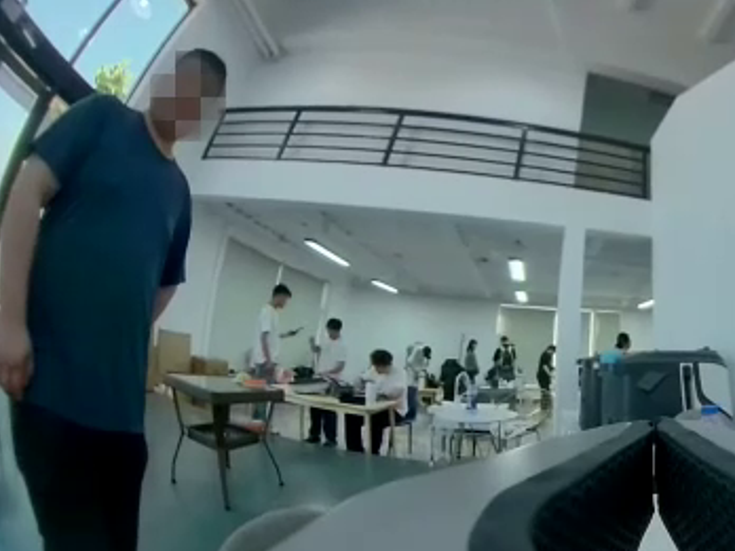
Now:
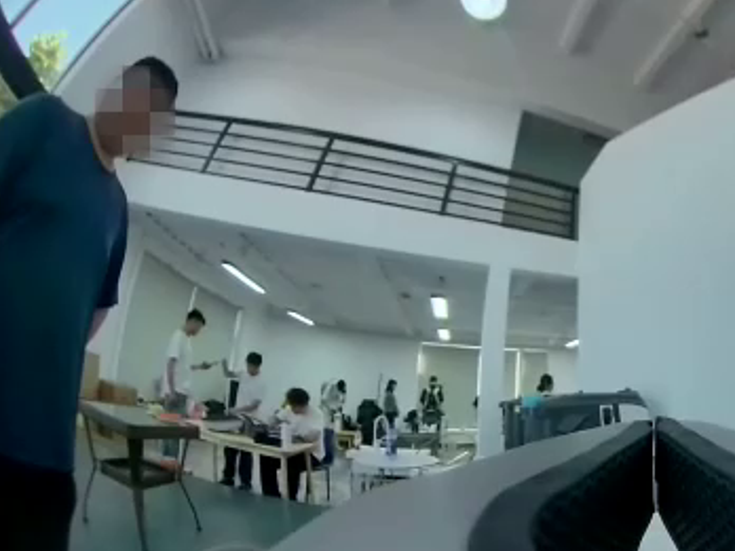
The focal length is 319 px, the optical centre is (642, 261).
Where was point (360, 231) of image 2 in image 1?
[437, 199]
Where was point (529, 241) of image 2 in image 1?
[602, 202]
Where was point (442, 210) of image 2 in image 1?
[515, 175]
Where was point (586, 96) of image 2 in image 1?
[650, 52]
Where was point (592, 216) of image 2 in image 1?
[662, 176]
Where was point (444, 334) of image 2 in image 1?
[522, 296]
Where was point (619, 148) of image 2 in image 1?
[685, 106]
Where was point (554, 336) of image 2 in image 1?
[628, 297]
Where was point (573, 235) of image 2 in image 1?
[646, 194]
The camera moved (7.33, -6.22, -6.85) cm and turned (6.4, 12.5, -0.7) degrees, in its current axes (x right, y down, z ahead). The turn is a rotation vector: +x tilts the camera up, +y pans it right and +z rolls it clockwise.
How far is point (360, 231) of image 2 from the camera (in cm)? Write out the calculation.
In image 1: (437, 199)
Lens distortion: too large to triangulate
Depth ≈ 251.0 cm
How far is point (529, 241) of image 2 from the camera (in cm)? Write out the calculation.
In image 1: (602, 202)
Lens distortion: small
Corrected for the turn = (602, 202) rotated by (-6.4, -12.5, 0.7) degrees = (530, 235)
Shift in y = 235 - 241 = -6 px, too small to triangulate
Depth ≈ 344.0 cm
